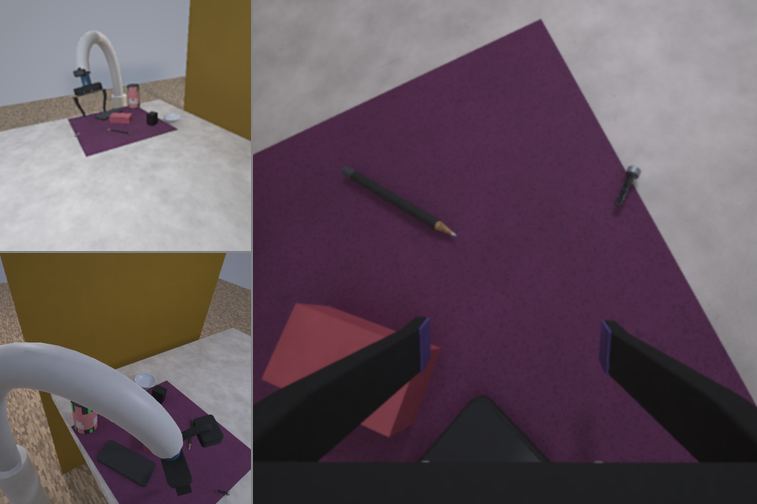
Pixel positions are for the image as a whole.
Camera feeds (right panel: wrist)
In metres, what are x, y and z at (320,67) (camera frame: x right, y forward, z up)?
(-0.170, 0.315, 0.170)

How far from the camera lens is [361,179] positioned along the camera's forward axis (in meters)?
0.262

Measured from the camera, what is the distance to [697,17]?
0.241m

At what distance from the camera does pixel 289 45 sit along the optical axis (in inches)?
13.04

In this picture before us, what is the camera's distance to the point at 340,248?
261 mm

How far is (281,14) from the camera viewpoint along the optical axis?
345mm

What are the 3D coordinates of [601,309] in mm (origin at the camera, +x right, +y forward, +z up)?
(63, 205, -37)

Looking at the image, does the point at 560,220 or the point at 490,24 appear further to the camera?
the point at 490,24

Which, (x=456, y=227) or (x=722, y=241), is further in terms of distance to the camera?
(x=456, y=227)

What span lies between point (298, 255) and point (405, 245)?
0.293ft

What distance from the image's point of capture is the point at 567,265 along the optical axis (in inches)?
8.55

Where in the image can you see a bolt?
[627, 184]

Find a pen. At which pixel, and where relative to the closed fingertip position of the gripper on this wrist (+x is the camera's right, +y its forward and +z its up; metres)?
(396, 200), offset (-0.086, 0.086, 0.083)

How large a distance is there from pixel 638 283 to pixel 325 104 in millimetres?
304

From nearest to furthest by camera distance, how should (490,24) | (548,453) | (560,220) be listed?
1. (548,453)
2. (560,220)
3. (490,24)

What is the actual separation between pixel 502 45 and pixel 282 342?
0.275 meters

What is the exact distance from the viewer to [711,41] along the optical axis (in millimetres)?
234

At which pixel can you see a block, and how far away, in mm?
(334,340), 211 mm

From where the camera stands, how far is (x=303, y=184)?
283 mm

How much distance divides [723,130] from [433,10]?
0.270m
